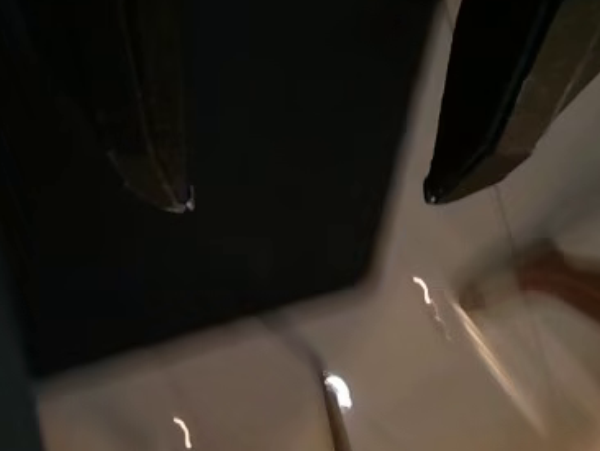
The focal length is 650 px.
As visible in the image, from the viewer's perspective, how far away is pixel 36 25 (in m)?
0.071

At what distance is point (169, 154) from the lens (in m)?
0.091

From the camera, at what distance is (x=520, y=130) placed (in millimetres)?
86

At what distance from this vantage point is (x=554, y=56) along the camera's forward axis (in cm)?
7.7

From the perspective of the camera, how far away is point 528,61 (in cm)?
7.7

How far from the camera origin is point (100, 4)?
7.0 cm

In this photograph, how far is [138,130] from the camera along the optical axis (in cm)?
8.3

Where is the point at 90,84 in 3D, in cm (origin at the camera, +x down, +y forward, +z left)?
(-1.7, 7.6, 2.5)

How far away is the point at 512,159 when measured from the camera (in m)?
0.092

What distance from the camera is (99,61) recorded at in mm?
74
